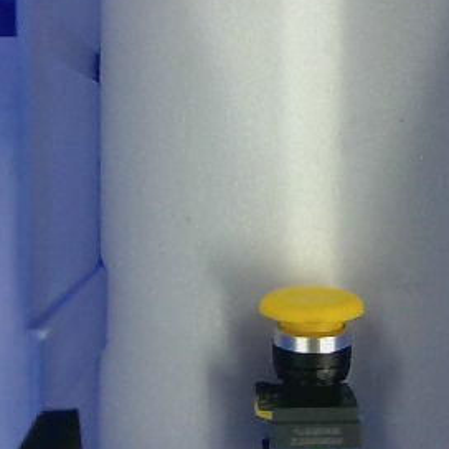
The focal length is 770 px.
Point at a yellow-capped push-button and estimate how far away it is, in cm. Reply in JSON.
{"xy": [311, 312], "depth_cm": 27.5}
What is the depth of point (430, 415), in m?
0.308
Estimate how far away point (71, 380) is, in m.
0.241
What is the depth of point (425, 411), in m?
0.307
